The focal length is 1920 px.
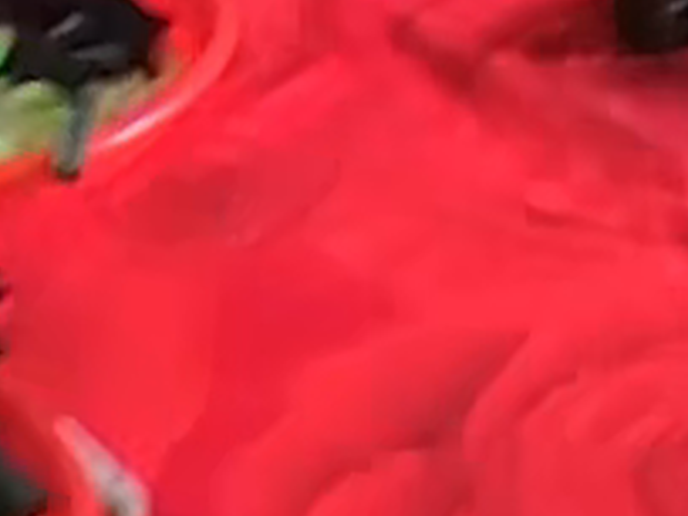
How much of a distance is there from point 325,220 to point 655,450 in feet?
0.51

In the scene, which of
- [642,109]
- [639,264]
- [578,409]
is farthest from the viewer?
[642,109]

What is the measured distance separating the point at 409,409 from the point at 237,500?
70 mm

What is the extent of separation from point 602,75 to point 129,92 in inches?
7.23

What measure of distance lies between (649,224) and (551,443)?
0.403ft

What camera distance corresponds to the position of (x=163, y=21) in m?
0.78

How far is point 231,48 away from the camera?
0.72 m

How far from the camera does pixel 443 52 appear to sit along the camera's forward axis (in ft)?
2.48

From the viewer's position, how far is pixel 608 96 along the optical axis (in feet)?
2.40

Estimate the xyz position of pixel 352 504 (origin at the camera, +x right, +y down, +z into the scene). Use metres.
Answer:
(0.002, 0.067, 0.519)

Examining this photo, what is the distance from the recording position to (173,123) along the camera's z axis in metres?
0.69

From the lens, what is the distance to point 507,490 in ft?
1.76

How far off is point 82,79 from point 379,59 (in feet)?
0.41

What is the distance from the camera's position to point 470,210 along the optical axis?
679mm

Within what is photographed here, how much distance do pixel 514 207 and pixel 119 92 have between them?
0.481ft

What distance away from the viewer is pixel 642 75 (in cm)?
75.0

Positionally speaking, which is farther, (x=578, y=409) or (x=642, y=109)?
(x=642, y=109)

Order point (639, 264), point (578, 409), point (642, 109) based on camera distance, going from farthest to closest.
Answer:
point (642, 109) > point (639, 264) > point (578, 409)

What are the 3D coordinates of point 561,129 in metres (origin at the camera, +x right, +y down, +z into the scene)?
(0.079, -0.047, 0.714)

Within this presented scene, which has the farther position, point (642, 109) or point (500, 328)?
point (642, 109)

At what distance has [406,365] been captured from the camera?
23.05 inches

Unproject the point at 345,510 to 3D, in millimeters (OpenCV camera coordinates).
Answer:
(0, 68, 515)
